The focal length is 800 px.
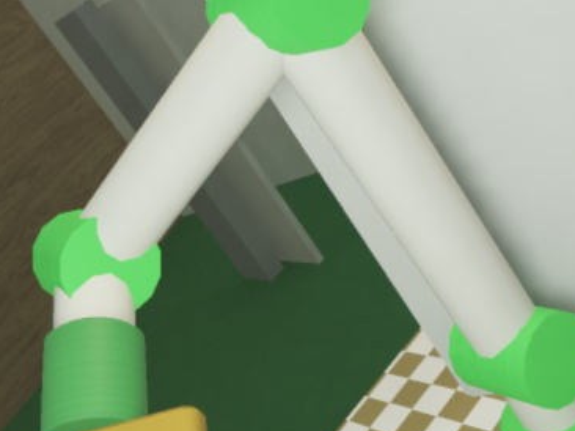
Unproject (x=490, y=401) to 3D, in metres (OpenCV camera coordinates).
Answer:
(0.201, 0.184, 0.792)

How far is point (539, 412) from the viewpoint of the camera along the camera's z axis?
0.657 meters

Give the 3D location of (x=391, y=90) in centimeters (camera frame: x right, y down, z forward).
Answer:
(7.2, -8.6, 55.5)

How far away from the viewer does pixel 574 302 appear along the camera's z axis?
27.38 inches

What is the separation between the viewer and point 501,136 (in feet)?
2.055

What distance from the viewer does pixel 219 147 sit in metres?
0.569

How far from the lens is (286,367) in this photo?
9.250 feet

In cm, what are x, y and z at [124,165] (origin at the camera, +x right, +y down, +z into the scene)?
(-11.7, -3.6, 58.2)

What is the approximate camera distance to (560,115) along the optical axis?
59.8 cm

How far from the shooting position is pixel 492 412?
77.8 cm

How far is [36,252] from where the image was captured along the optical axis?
64.6 cm

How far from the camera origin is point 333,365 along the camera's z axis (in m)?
2.658
